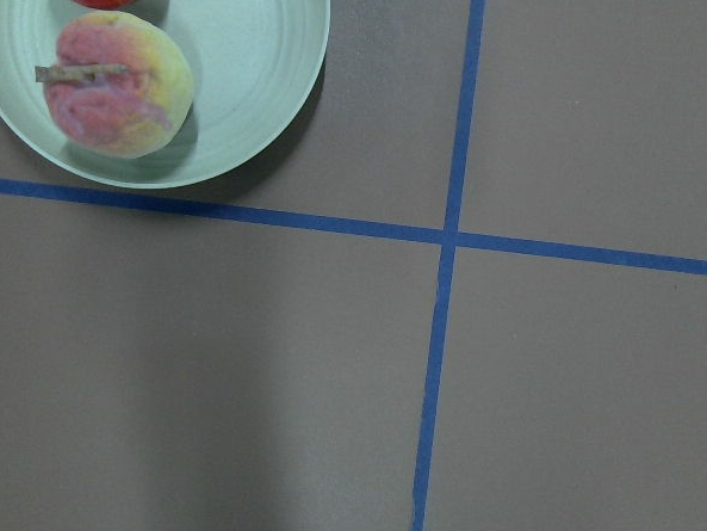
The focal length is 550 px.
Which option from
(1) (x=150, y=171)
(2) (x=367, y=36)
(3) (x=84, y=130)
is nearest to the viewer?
(3) (x=84, y=130)

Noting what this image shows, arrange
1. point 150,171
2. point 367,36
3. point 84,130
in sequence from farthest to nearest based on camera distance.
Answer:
point 367,36
point 150,171
point 84,130

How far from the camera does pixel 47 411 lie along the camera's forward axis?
372 mm

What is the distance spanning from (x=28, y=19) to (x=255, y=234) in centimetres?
20.0

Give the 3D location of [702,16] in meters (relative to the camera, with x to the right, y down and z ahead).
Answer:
(0.252, -0.180, 0.400)

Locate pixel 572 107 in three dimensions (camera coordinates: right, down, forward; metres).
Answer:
(0.156, -0.112, 0.395)

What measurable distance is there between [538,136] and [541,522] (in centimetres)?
27.7

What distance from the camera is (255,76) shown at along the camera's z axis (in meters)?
0.369

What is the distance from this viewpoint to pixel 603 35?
39.6 centimetres

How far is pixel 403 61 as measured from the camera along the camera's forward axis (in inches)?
15.21

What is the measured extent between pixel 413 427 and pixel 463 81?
247 mm

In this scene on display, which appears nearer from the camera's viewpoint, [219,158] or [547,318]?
[219,158]

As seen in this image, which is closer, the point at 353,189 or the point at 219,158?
the point at 219,158

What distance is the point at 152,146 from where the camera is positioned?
1.056ft

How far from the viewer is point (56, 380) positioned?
0.372 metres

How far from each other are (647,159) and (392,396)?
250 millimetres

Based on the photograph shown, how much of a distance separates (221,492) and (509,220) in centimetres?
27.9

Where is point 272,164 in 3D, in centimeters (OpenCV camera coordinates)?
(-5.6, -7.0, 38.1)

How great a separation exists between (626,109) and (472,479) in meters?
0.287

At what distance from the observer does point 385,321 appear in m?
0.387

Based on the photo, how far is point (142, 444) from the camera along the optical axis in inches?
14.83

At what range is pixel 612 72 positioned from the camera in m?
0.396

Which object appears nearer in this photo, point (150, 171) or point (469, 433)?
point (150, 171)
